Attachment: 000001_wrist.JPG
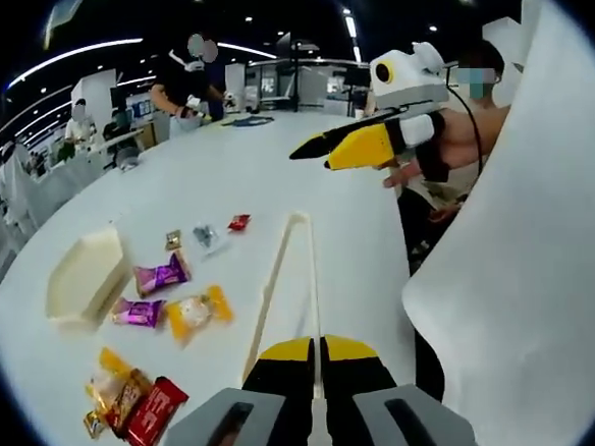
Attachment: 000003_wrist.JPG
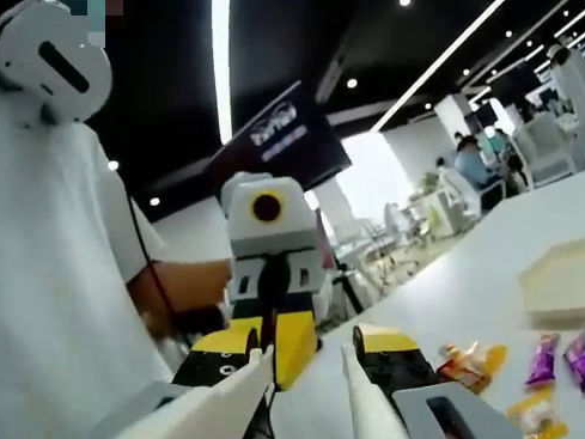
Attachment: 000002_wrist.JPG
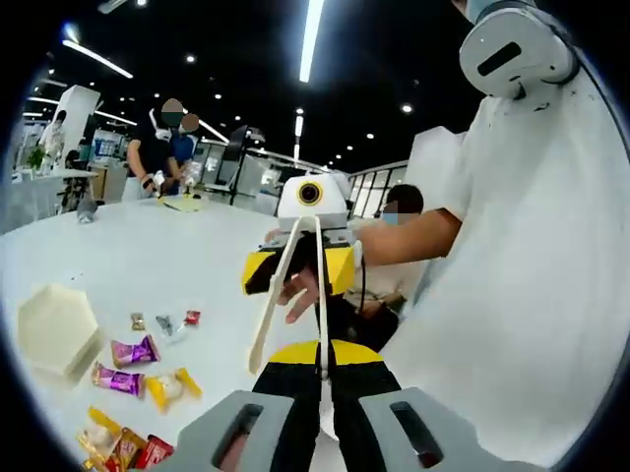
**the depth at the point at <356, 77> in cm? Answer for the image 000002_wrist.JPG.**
Around 218.0 cm.

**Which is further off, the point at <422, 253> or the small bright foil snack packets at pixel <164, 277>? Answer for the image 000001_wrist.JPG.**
The point at <422, 253>.

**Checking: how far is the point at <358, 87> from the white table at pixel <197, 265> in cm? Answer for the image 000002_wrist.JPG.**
Around 315.4 cm.

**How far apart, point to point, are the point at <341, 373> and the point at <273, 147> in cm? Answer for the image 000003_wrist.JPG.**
Around 75.5 cm.

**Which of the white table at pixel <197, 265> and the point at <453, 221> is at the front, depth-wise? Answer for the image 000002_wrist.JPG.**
The point at <453, 221>.

